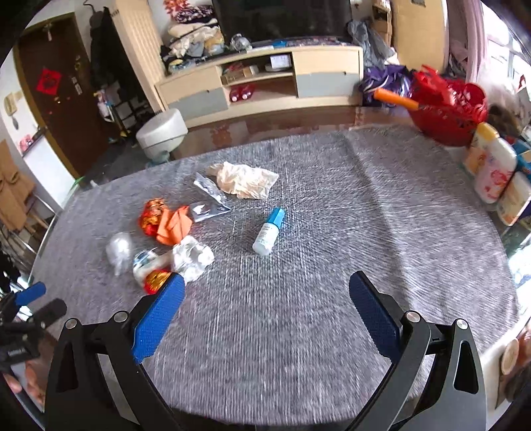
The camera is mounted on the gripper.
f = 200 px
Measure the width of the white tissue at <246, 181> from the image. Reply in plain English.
Side to side, the width of the white tissue at <246, 181> is about 1.8 inches.
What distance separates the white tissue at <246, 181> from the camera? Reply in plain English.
From the viewpoint of this photo, the white tissue at <246, 181> is 10.1 inches away.
